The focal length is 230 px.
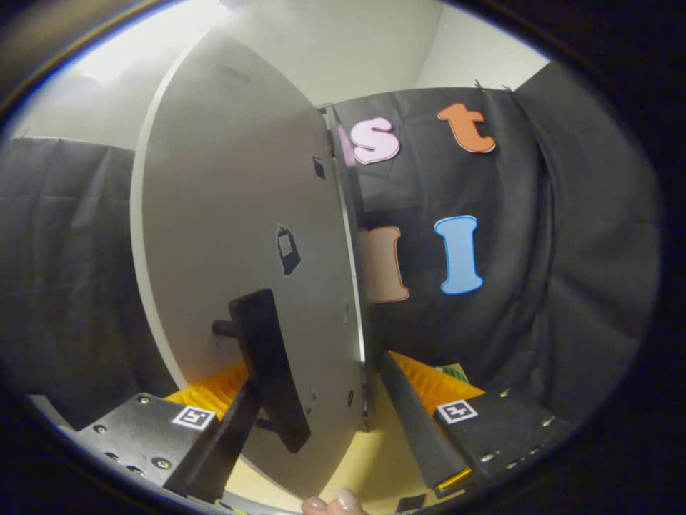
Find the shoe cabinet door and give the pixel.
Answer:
(247, 237)

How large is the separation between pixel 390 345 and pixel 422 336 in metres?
0.14

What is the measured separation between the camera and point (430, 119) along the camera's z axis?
0.73 meters

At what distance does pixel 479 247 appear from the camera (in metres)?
0.75

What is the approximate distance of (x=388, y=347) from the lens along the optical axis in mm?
873

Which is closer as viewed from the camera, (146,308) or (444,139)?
(146,308)

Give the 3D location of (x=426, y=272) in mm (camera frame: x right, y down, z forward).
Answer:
(301, 58, 809)

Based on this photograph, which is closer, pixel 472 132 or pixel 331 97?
pixel 472 132

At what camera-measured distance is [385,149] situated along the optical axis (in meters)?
0.79

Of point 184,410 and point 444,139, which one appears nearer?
point 184,410

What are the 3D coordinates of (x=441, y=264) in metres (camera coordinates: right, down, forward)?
(0.354, 0.025, 0.792)

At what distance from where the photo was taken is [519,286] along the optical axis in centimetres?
70.4

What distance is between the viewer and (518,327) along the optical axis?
0.72 metres

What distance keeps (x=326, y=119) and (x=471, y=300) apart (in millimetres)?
810

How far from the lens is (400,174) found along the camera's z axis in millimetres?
794

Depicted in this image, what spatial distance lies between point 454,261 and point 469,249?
0.07 metres

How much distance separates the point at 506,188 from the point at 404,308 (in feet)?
2.17

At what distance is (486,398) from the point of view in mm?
67
